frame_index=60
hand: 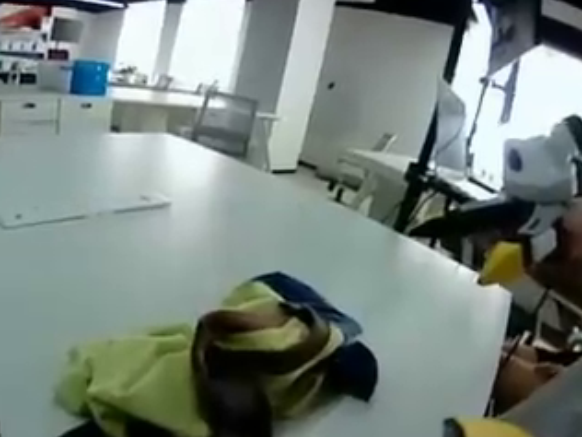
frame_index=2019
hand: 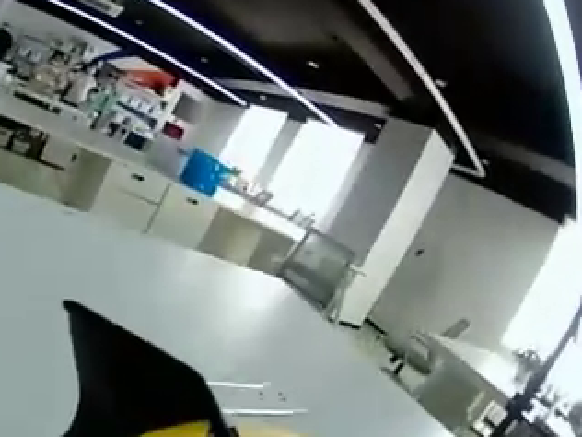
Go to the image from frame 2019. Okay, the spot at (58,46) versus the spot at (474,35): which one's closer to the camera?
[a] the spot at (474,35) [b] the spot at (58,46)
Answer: a
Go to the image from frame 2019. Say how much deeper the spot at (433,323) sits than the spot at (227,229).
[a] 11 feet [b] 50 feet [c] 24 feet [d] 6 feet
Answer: d
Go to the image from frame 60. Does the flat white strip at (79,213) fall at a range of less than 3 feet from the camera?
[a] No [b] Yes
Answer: b
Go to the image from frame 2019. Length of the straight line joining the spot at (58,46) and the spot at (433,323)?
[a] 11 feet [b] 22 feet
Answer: b
